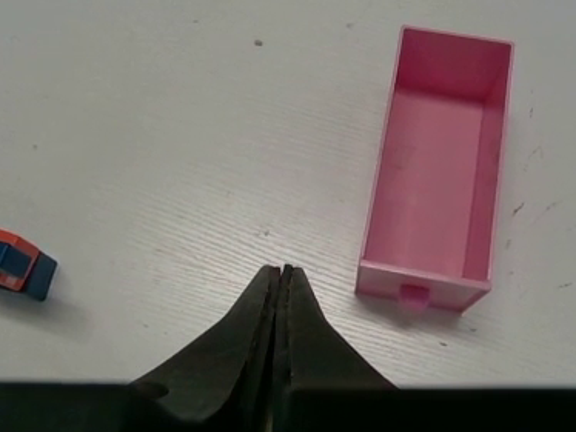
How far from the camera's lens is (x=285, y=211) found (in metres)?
0.43

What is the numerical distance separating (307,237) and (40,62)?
25.9cm

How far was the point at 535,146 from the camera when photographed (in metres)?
0.43

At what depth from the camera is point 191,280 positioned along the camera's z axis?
0.41 m

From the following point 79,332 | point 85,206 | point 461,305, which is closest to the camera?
point 461,305

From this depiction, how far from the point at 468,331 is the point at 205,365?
0.34 m

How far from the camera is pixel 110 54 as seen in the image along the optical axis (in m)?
0.48

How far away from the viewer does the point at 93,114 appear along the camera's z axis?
0.46 meters

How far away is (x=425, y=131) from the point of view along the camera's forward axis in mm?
440

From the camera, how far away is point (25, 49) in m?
0.49

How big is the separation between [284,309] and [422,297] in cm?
25.7

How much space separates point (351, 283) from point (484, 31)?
230mm

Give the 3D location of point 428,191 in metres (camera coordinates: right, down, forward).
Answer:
(0.100, -0.017, 0.424)

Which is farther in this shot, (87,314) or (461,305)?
(87,314)

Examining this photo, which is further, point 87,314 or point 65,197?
point 65,197

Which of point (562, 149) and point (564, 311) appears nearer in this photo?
point (564, 311)

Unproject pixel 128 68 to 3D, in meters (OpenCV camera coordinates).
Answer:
(-0.125, -0.116, 0.476)

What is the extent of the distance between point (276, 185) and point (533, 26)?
0.24 meters

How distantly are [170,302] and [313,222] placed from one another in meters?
0.11

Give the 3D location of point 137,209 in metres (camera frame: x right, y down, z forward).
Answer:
(-0.107, -0.004, 0.435)

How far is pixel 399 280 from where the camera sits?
347 millimetres

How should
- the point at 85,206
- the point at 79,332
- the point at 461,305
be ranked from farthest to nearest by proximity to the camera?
the point at 85,206
the point at 79,332
the point at 461,305

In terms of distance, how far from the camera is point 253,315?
111 millimetres
